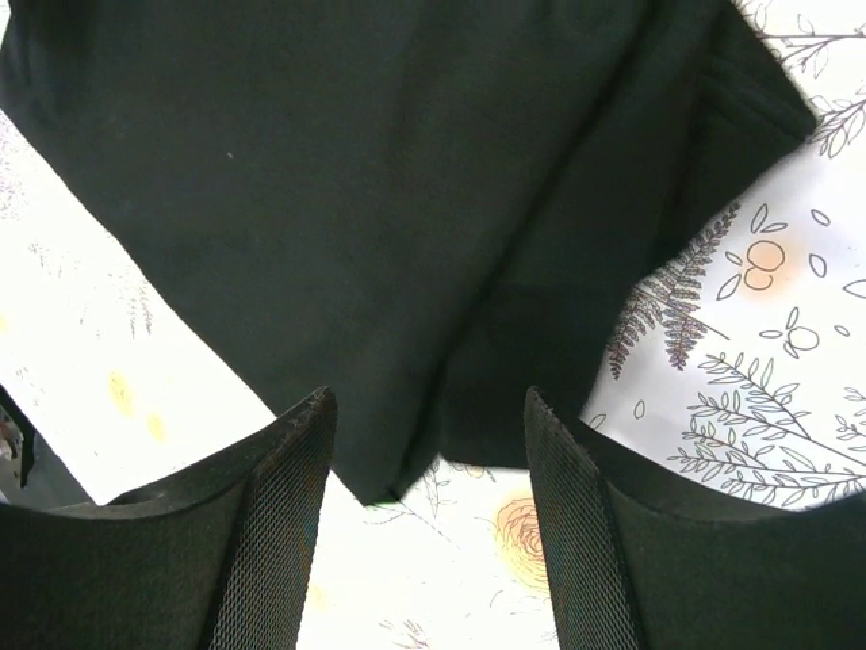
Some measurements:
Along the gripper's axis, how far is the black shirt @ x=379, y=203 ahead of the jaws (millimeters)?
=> 81
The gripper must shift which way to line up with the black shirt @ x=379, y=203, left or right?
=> left
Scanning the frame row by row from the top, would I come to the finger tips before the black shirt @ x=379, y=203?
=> no
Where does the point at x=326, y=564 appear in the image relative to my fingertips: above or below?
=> below
